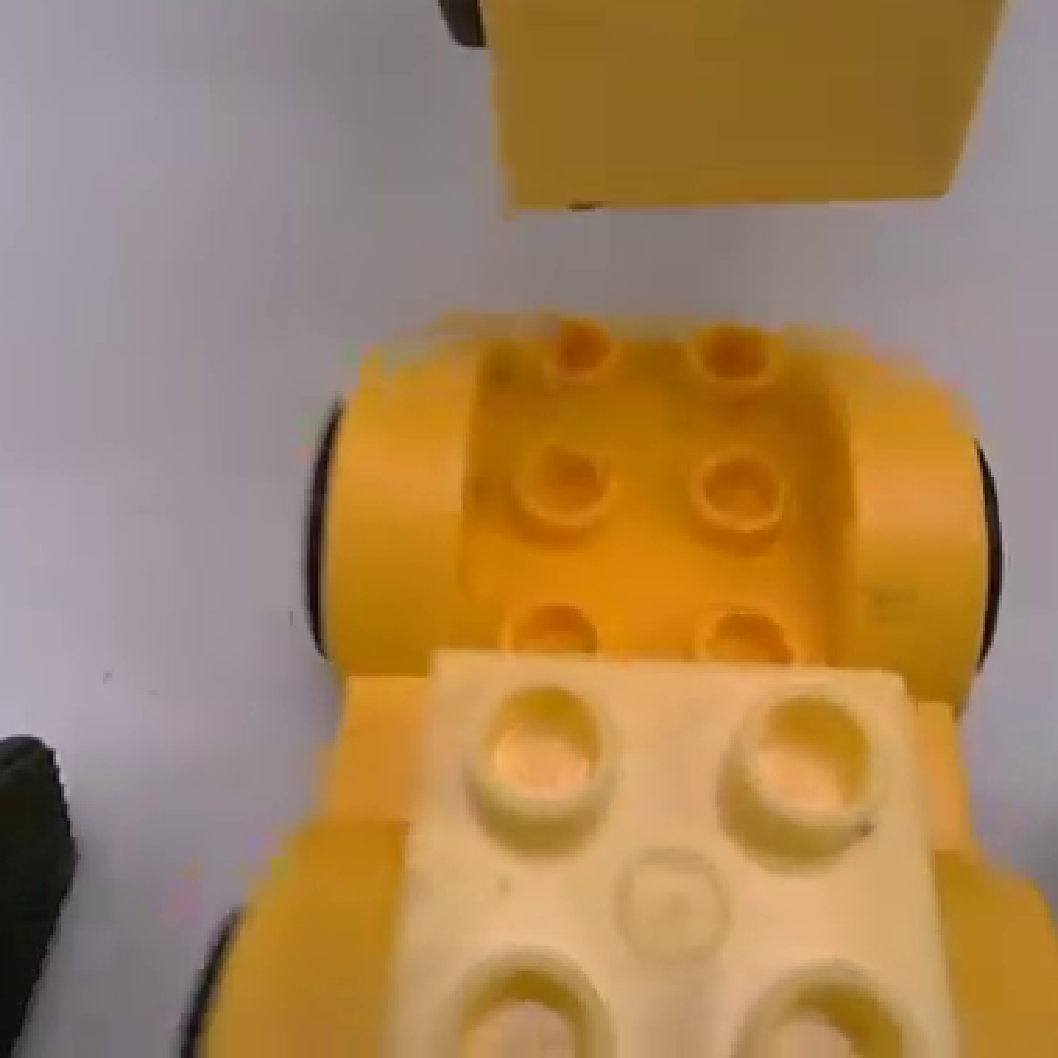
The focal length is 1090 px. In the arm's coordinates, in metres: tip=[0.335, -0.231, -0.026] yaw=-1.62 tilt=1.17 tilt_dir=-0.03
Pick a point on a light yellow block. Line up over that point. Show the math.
Light yellow block: at (685, 847)
Where the gripper would land: (590, 794)
Gap right in the image ≈ 0.007 m
Gap up in the image ≈ -0.015 m
Image right, in the arm's axes = (cos(yaw), sin(yaw)) = (cos(-1.62), sin(-1.62)) = (-0.049, -0.999)
Image up, in the arm's axes = (-sin(yaw), cos(yaw)) = (0.999, -0.049)
Move = gap right × image right + gap up × image up = 0.007 × (-0.049, -0.999) + (-0.015) × (0.999, -0.049) = (-0.015, -0.006) m
Goal = tip + move = (0.335, -0.231) + (-0.015, -0.006) = (0.320, -0.237) m
Length of the move = √((-0.015)² + (-0.006)²) = 0.016 m
Already lined up (within 0.02 m)? 0.016 < 0.02, so yes
